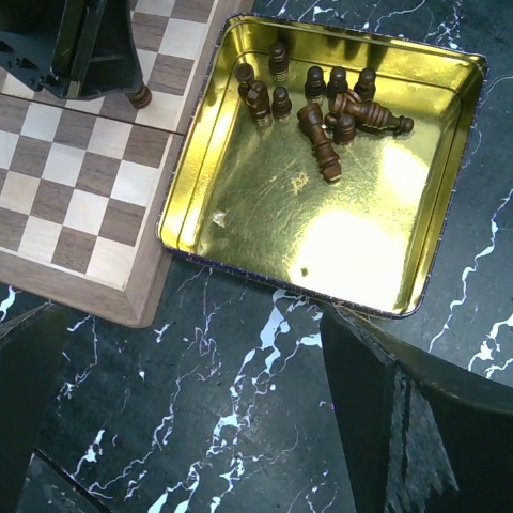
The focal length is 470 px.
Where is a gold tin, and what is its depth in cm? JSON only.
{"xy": [337, 241], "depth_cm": 32.8}
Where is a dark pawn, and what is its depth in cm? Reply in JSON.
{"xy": [314, 86], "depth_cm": 32.7}
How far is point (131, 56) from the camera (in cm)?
28.9
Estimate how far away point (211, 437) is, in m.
0.334
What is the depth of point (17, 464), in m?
0.115
